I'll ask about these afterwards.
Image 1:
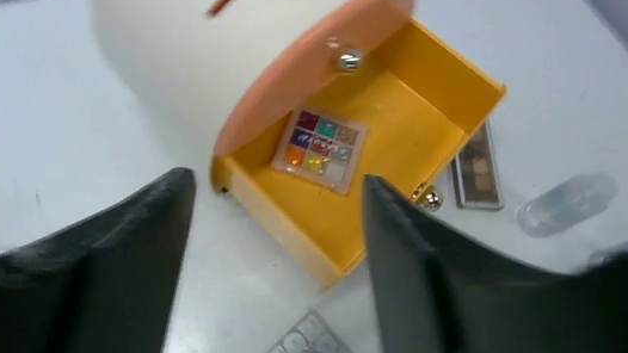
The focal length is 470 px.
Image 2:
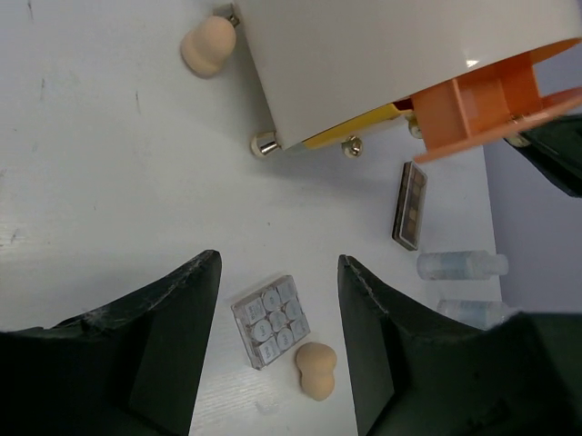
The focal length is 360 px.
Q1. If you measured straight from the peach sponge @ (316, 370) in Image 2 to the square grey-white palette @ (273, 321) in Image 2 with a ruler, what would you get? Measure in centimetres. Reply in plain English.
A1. Just about 6.4 centimetres.

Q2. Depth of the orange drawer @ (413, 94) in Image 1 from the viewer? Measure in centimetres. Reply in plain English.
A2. 46.8 centimetres, roughly.

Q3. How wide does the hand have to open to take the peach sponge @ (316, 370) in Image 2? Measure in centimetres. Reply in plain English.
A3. Approximately 3.7 centimetres.

